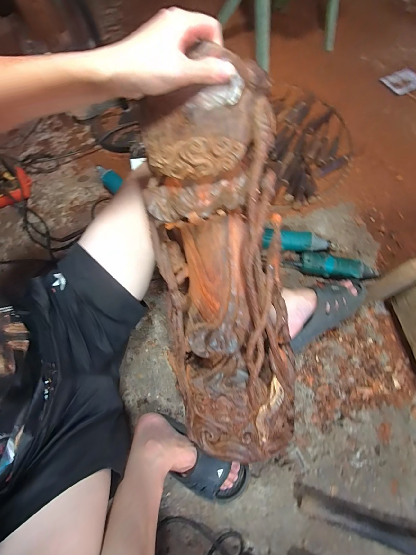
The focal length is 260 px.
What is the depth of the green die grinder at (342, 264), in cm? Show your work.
Opposite edges: (299, 259), (377, 275)
True span ~ 20.8 cm
Apparent span = sqrt((377 - 299)**2 + (275 - 259)**2) = 80 px
Distance = focal length * true span / apparent span = 260 * 20.8 / 80 = 67.6 cm
